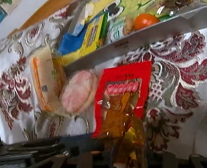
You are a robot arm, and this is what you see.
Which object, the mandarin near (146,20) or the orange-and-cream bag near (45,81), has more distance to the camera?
Looks like the orange-and-cream bag.
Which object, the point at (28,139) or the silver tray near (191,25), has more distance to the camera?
Looks like the point at (28,139).
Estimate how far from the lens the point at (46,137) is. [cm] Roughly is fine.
The depth is 29 cm.
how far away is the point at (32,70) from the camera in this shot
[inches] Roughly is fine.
Depth: 11 in.
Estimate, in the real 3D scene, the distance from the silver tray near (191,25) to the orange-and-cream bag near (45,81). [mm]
Estimated: 237 mm.
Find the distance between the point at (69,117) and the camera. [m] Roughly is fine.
It's about 0.27 m away.
